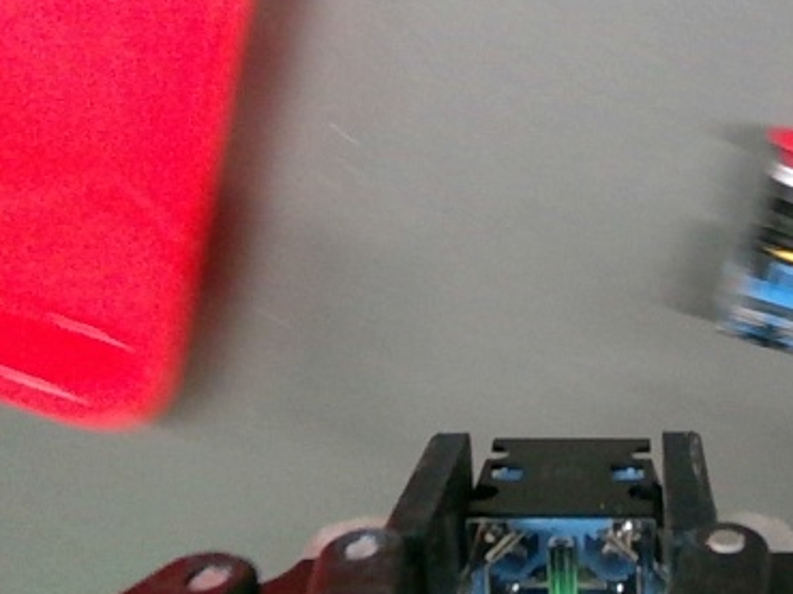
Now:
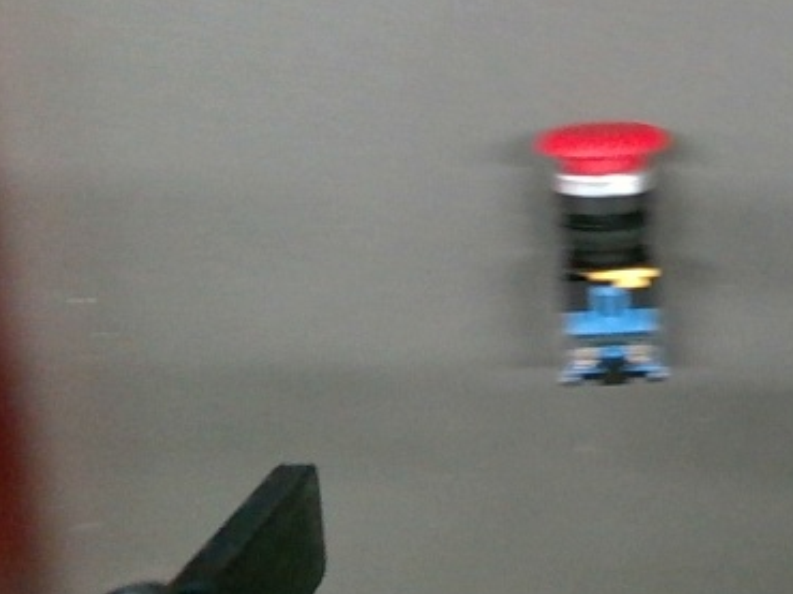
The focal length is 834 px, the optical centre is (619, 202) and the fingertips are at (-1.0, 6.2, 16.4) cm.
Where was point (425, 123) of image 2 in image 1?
[679, 89]
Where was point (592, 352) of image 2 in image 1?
[754, 315]
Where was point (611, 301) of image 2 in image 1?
[788, 279]
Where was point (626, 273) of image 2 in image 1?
out of view
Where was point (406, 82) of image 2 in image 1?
[677, 52]
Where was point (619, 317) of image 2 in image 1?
[791, 294]
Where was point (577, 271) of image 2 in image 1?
[765, 245]
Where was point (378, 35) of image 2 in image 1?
[669, 8]
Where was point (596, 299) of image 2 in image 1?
[774, 273]
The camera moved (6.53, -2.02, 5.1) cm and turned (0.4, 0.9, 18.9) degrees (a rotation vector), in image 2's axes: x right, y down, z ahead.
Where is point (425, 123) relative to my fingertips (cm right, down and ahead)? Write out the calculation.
In image 1: (679, 89)
Lens distortion: small
With the camera's turn undone = (679, 89) rotated by (-0.4, -0.9, -18.9) degrees = (627, 84)
Parallax in x = 627 - 425 = 202 px
Pixels from centre = 627 - 619 = 8 px
Depth = (focal length * move right - pixels from centre * move ahead) / parallax = (834 * 6.53 - 8 * 5.1) / 202 = (5446.02 - 40.8) / 202 = 5405.22 / 202 = 26.8 cm
Right of the camera = (x - centre x) * depth / focal length = (425 - 619) * 26.8 / 834 = -6.2 cm
Down from the camera = (y - centre y) * depth / focal length = (123 - 202) * 26.8 / 834 = -2.5 cm
Offset = (right, down, depth) - fingertips = (-6.2, -2.5, 26.8) - (-1.0, 6.2, 16.4) = (-5.2, -8.7, 10.4) cm
Would closing now pinch that exact spot? no
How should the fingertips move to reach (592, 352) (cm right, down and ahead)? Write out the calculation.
In image 1: (754, 315)
Lens distortion: small
With the camera's turn undone = (754, 315) rotated by (-0.4, -0.9, -18.9) degrees = (771, 273)
Parallax in x = 771 - 592 = 179 px
Pixels from centre = 771 - 619 = 152 px
Depth = (focal length * move right - pixels from centre * move ahead) / parallax = (834 * 6.53 - 152 * 5.1) / 179 = (5446.02 - 775.2) / 179 = 4670.82 / 179 = 26.1 cm
Right of the camera = (x - centre x) * depth / focal length = (592 - 619) * 26.1 / 834 = -0.8 cm
Down from the camera = (y - centre y) * depth / focal length = (352 - 202) * 26.1 / 834 = 4.7 cm
Offset = (right, down, depth) - fingertips = (-0.8, 4.7, 26.1) - (-1.0, 6.2, 16.4) = (0.2, -1.5, 9.7) cm
Would closing now pinch that exact spot? no
